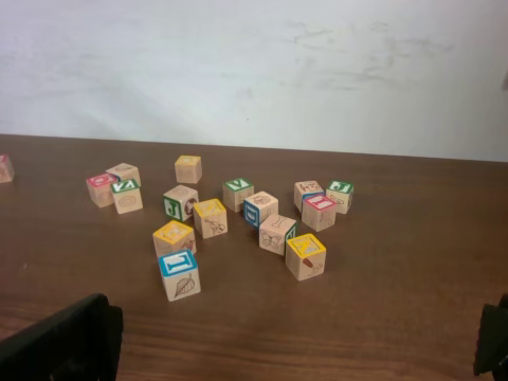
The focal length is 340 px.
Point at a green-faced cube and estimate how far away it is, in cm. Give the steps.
Pixel: (237, 188)
Endpoints: (238, 178), (238, 211)
Apparent size = 211 - 178 = 33 px
Physical size ≈ 4.3 cm
Depth = focal length * physical size / apparent size = 340 * 4.3 / 33 = 44.3 cm
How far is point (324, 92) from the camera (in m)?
0.573
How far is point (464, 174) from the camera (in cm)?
56.5
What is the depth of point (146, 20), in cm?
53.2
